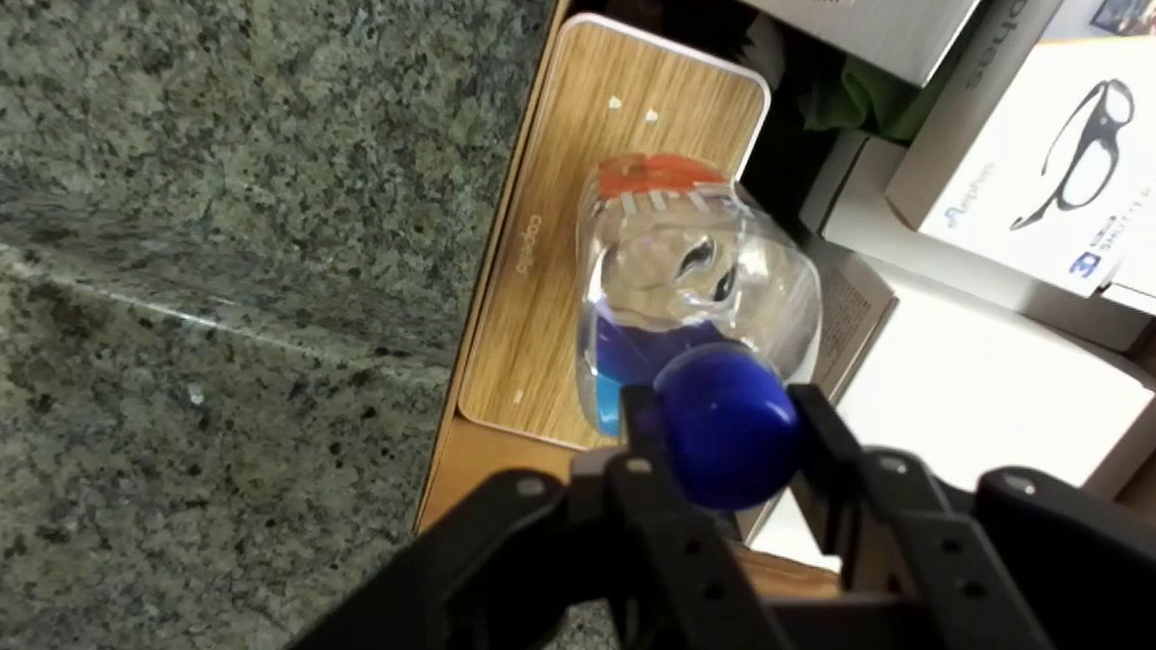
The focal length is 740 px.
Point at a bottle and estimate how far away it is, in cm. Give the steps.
Location: (697, 276)
Opposite edges: (581, 295), (820, 295)
Apparent size = 820 - 581 = 239 px
Real size ≈ 6.6 cm
Distance from the camera = focal length × real size / apparent size = 740 × 6.6 / 239 = 20.4 cm
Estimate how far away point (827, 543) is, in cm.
14.4
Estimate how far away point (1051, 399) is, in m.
0.325
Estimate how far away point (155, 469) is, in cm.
46.2
